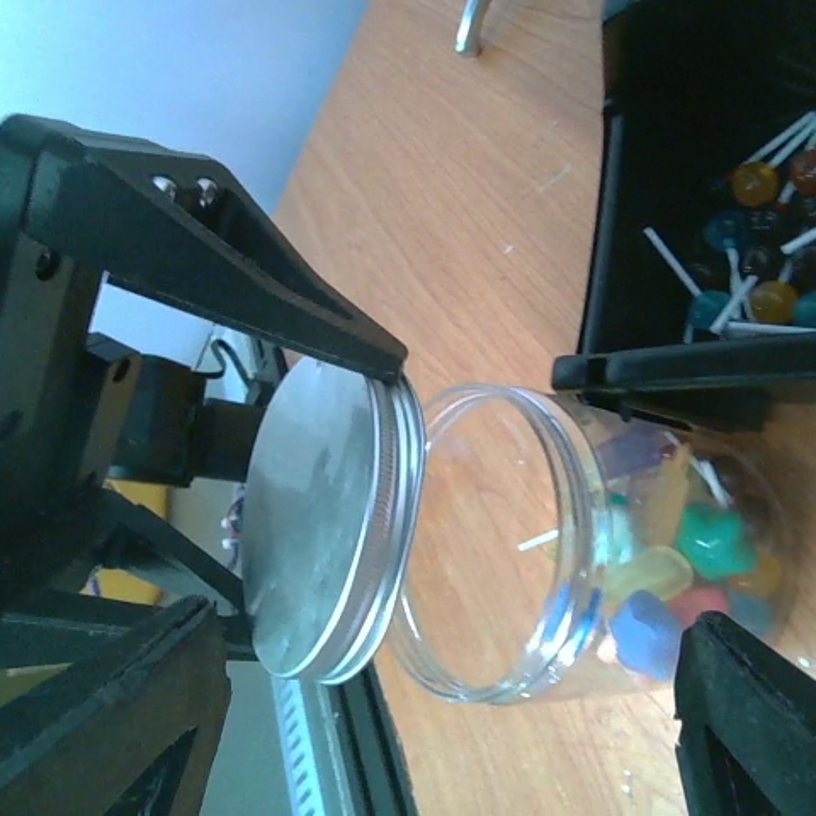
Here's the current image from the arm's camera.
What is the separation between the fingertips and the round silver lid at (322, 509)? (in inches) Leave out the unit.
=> 2.6
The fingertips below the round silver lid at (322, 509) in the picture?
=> yes
